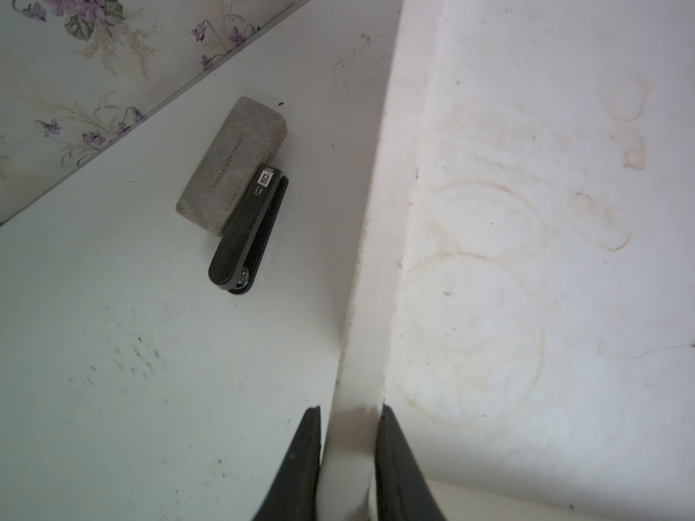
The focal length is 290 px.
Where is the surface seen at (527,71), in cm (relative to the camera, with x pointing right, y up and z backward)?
(8.2, 8.1, -13.2)

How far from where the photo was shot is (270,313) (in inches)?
14.35

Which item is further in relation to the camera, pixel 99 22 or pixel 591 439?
pixel 99 22

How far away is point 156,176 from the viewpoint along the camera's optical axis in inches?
15.38

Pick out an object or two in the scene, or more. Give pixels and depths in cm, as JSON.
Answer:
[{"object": "box", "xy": [365, 316], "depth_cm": 8.6}]

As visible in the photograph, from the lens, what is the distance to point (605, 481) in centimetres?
11.6

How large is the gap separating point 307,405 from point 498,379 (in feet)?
0.917

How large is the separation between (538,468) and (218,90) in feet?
1.597

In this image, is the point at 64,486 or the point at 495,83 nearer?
the point at 495,83

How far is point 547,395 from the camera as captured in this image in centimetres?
11.9

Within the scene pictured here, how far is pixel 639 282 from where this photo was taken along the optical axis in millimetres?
122

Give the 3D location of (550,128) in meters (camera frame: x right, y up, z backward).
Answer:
(0.090, 0.055, -0.129)

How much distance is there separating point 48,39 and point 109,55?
0.172 ft

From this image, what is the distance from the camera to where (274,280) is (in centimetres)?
36.9

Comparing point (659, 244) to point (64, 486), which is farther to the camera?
point (64, 486)

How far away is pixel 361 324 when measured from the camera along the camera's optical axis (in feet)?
0.281

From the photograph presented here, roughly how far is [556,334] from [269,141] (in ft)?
1.127

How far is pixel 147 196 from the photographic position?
387mm
